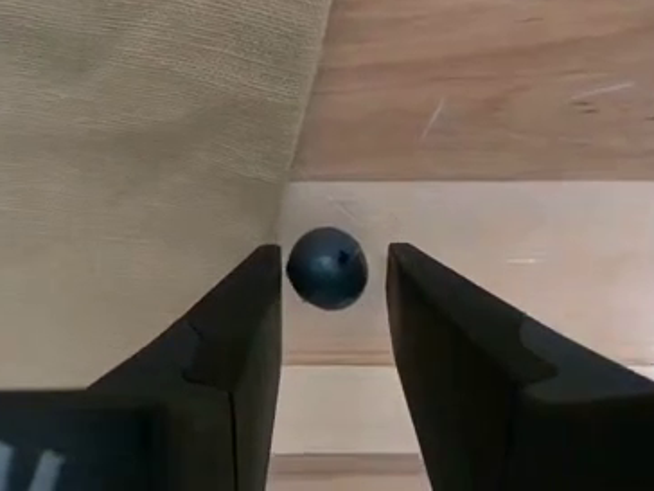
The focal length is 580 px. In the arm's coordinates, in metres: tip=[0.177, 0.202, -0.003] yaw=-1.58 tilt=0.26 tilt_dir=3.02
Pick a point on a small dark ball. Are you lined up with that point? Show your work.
Small dark ball: pixel (324, 263)
Spot straight below the gripper: (342, 267)
Offset right in the image ≈ -0.003 m
Offset up in the image ≈ 0.002 m
Image right, in the arm's axes = (cos(yaw), sin(yaw)) = (cos(-1.58), sin(-1.58)) = (-0.009, -1.000)
Image up, in the arm's axes = (-sin(yaw), cos(yaw)) = (1.000, -0.009)
Move = offset right × image right + offset up × image up = -0.003 × (-0.009, -1.000) + 0.002 × (1.000, -0.009) = (0.002, 0.003) m
New position = tip + move = (0.177, 0.202) + (0.002, 0.003) = (0.179, 0.205) m
Length of the move = √(0.002² + 0.003²) = 0.004 m
Lined up (within 0.02 m)? 0.004 < 0.02, so yes
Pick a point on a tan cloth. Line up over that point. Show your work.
Tan cloth: pixel (13, 20)
Spot straight below the gripper: (342, 267)
Offset right in the image ≈ -0.052 m
Offset up in the image ≈ 0.046 m
Image right, in the arm's axes = (cos(yaw), sin(yaw)) = (cos(-1.58), sin(-1.58)) = (-0.009, -1.000)
Image up, in the arm's axes = (-sin(yaw), cos(yaw)) = (1.000, -0.009)
Move = offset right × image right + offset up × image up = -0.052 × (-0.009, -1.000) + 0.046 × (1.000, -0.009) = (0.046, 0.052) m
New position = tip + move = (0.177, 0.202) + (0.046, 0.052) = (0.223, 0.254) m
Length of the move = √(0.046² + 0.052²) = 0.069 m
Already lined up (within 0.02 m)? 0.069 ≥ 0.02, so no
